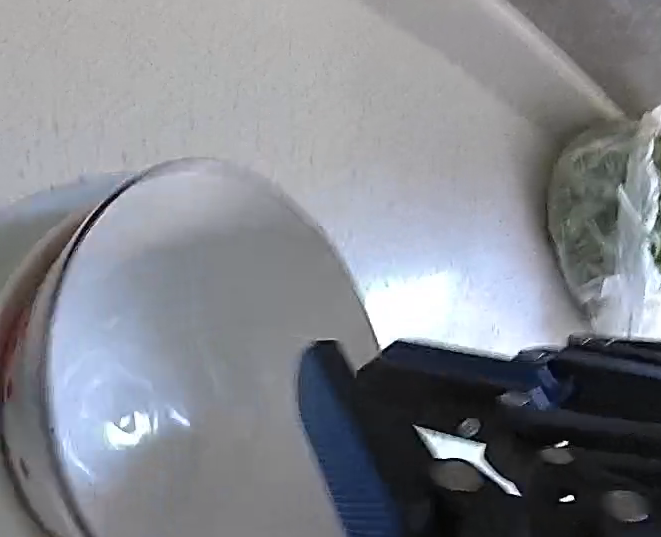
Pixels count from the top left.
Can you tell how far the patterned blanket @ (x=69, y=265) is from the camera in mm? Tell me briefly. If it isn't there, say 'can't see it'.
can't see it
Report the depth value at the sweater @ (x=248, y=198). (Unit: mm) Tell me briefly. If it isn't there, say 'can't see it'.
can't see it
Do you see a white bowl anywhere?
yes
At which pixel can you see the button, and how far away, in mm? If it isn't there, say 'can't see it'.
can't see it
